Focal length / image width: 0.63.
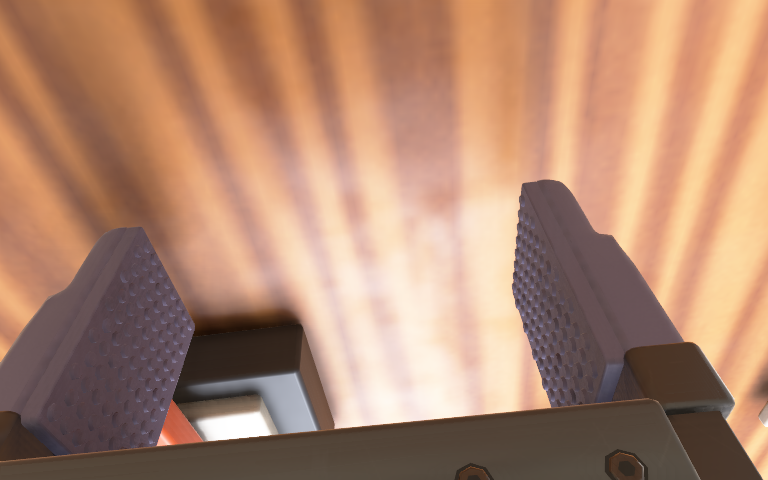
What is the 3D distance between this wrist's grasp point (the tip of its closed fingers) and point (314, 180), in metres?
0.03

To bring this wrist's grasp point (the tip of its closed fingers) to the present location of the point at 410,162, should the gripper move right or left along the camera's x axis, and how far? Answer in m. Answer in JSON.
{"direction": "right", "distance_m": 0.019}

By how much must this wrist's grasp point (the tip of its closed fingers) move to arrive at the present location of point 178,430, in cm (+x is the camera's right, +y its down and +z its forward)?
(-5.2, 5.3, 2.1)

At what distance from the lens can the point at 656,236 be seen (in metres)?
0.17

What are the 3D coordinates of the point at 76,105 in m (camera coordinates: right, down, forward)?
(-0.078, -0.034, 0.126)

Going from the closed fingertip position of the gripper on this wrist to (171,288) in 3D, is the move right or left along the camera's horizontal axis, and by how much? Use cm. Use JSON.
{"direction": "left", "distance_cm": 4.6}

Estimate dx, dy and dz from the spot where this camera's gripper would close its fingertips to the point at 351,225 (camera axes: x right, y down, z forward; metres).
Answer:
(0.001, -0.010, 0.025)

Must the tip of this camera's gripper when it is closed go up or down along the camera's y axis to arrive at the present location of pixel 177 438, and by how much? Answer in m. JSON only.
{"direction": "down", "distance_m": 0.055}

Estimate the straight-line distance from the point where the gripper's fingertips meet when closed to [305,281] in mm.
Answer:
43

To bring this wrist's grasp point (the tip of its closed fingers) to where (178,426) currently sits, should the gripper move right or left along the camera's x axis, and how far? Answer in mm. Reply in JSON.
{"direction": "left", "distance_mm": 52}

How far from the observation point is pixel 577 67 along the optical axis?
0.13 m

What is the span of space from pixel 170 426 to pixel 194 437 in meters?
0.02

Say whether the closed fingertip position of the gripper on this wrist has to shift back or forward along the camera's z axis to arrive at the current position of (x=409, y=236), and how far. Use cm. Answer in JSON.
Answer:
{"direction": "forward", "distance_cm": 2.9}

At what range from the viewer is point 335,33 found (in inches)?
4.67

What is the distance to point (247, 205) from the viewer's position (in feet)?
0.49

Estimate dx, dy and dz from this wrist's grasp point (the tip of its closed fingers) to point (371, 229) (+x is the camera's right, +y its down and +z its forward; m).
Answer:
(0.007, -0.009, 0.026)

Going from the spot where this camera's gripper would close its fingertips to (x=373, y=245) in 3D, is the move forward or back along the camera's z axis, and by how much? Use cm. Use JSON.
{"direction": "forward", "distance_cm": 3.0}

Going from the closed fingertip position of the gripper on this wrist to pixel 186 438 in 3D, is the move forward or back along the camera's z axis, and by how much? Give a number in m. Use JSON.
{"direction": "forward", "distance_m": 0.026}
